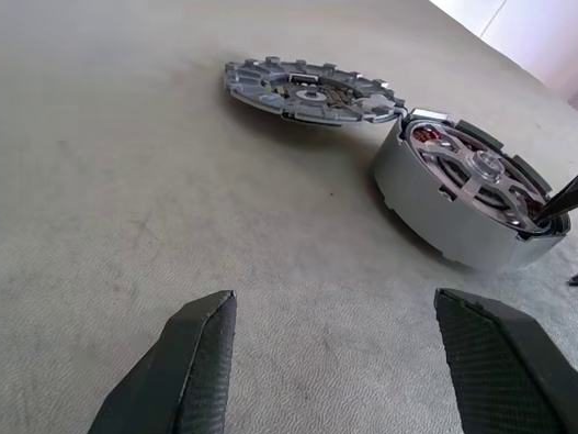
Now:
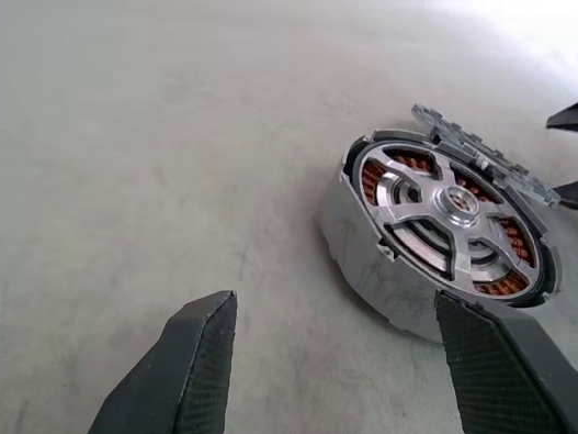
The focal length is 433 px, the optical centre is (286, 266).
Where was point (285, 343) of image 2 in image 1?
hidden
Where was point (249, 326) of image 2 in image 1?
[161, 302]
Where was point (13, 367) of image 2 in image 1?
out of view
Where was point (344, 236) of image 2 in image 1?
moved
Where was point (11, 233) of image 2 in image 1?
out of view
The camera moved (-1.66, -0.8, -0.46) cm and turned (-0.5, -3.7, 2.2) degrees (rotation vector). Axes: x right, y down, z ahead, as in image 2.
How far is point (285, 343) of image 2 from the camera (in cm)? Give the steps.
In image 1: hidden, so can't triangulate
Depth ≈ 13.4 cm
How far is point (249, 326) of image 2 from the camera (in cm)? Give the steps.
In image 1: (161, 302)
Lens distortion: small
With the camera's turn undone = (161, 302) rotated by (0.5, 3.7, -2.2) degrees = (192, 302)
Disparity in x = 192 - 249 = -57 px
Pixels from centre = 192 - 286 = -94 px
Depth = (focal length * move right - pixels from centre * move ahead) / disparity = (433 * (-1.66) - (-94) * (-0.46)) / (-57) = (-718.78 - 43.24) / (-57) = -762.02 / (-57) = 13.4 cm
